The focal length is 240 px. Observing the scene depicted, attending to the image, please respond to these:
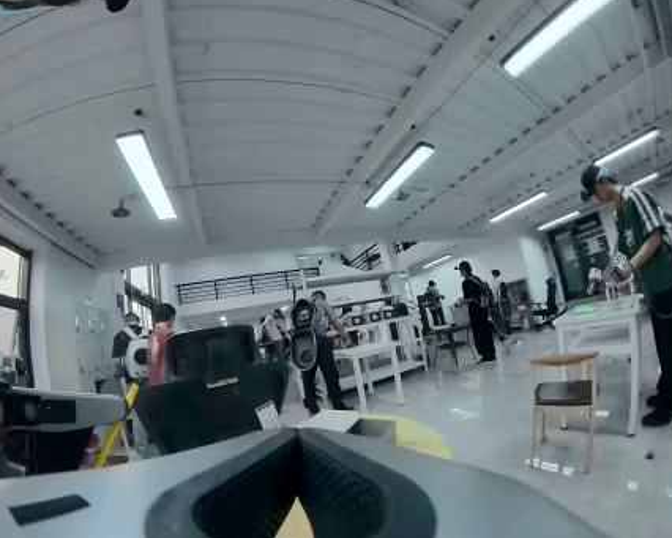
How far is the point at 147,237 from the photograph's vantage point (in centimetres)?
311.5

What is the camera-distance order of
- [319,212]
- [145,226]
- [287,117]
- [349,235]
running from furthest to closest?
1. [349,235]
2. [319,212]
3. [145,226]
4. [287,117]

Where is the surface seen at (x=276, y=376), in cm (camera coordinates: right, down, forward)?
(-20.3, 37.8, 76.5)

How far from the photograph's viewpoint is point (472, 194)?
425.5 centimetres

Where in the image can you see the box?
(328, 423)

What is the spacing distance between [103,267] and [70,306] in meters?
1.632

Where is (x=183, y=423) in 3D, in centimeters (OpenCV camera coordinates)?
(-44.8, 45.4, 52.2)

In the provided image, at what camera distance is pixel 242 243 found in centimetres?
389.7

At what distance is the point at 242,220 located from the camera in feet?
11.635

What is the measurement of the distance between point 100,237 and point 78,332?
1.592m

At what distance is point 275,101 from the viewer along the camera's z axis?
1.869 meters

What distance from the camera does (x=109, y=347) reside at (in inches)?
90.05

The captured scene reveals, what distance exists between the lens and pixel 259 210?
11.323 ft

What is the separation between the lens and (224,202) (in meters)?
3.000

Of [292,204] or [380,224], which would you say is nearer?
[292,204]

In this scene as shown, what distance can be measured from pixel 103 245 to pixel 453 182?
5697mm

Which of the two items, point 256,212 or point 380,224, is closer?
point 256,212

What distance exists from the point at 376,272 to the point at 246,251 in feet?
7.447
